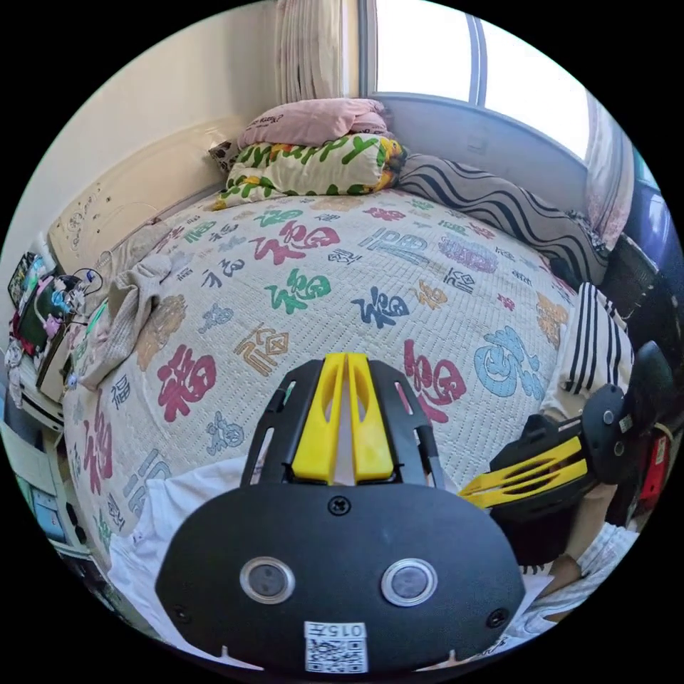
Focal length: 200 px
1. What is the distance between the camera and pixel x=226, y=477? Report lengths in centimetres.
21.0 cm
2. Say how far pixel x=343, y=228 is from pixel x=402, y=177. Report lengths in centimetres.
67.1 cm
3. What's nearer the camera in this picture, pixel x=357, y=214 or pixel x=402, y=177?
Pixel x=357, y=214
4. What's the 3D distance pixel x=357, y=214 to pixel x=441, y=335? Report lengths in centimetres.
55.1 cm
